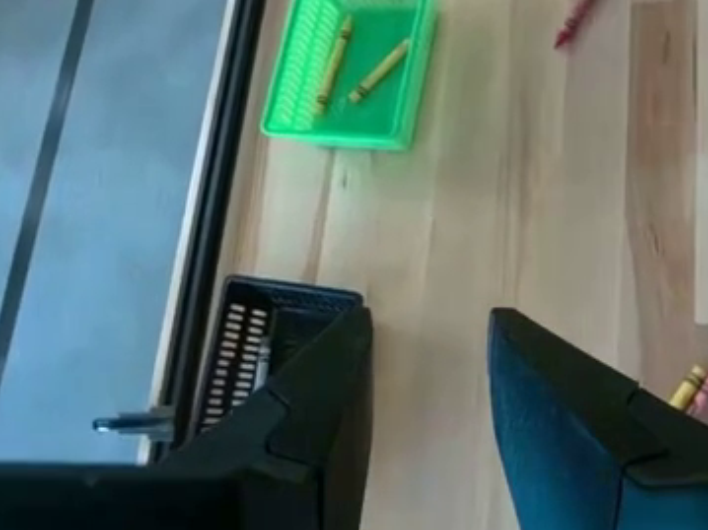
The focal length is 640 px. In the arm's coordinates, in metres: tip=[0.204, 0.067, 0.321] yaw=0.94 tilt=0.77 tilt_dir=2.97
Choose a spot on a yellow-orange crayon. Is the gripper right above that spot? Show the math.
Yellow-orange crayon: at (687, 389)
Spot straight below the gripper: (607, 418)
Error right in the picture ≈ 0.048 m
Error up in the picture ≈ 0.015 m
Picture right, in the arm's axes = (cos(yaw), sin(yaw)) = (cos(0.94), sin(0.94)) = (0.590, 0.808)
Picture up, in the arm's axes = (-sin(yaw), cos(yaw)) = (-0.808, 0.590)
Move = error right × picture right + error up × picture up = 0.048 × (0.590, 0.808) + 0.015 × (-0.808, 0.590) = (0.016, 0.048) m
Goal = tip + move = (0.204, 0.067) + (0.016, 0.048) = (0.220, 0.115) m
Distance to move = √(0.016² + 0.048²) = 0.051 m
Lined up (within 0.02 m)? 0.051 ≥ 0.02, so no
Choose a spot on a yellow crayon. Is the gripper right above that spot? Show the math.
Yellow crayon: at (359, 95)
Spot straight below the gripper: (607, 418)
Error right in the picture ≈ -0.162 m
Error up in the picture ≈ 0.253 m
Picture right, in the arm's axes = (cos(yaw), sin(yaw)) = (cos(0.94), sin(0.94)) = (0.590, 0.808)
Picture up, in the arm's axes = (-sin(yaw), cos(yaw)) = (-0.808, 0.590)
Move = error right × picture right + error up × picture up = -0.162 × (0.590, 0.808) + 0.253 × (-0.808, 0.590) = (-0.300, 0.018) m
Goal = tip + move = (0.204, 0.067) + (-0.300, 0.018) = (-0.096, 0.085) m
Distance to move = √((-0.300)² + 0.018²) = 0.301 m
Lined up (within 0.02 m)? 0.301 ≥ 0.02, so no
